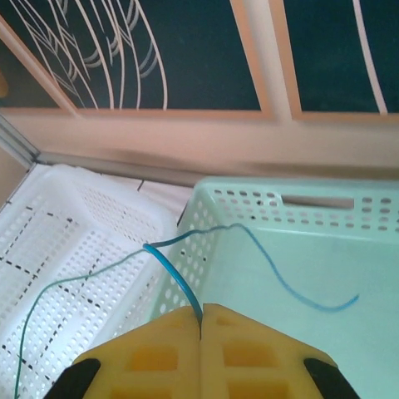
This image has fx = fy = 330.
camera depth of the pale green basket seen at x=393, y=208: 0.295 m
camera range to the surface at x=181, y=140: 0.461 m
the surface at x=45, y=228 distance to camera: 0.471 m
